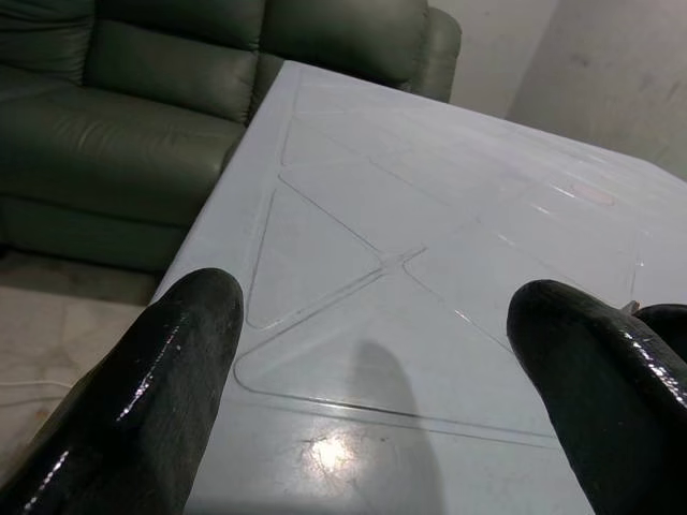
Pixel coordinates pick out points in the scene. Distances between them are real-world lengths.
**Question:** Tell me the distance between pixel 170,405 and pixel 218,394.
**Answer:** 2.3 centimeters

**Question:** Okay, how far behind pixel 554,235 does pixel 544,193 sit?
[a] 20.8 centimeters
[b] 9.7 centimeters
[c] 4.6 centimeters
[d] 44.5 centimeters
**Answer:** b

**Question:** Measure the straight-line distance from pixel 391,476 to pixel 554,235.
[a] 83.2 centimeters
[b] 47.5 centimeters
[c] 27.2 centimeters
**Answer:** c

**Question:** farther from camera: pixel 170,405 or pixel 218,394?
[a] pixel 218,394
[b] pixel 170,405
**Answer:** a

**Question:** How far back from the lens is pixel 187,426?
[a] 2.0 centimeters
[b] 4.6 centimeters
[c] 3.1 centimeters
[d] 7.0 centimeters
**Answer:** d

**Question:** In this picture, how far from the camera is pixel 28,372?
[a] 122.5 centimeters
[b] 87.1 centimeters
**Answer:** b

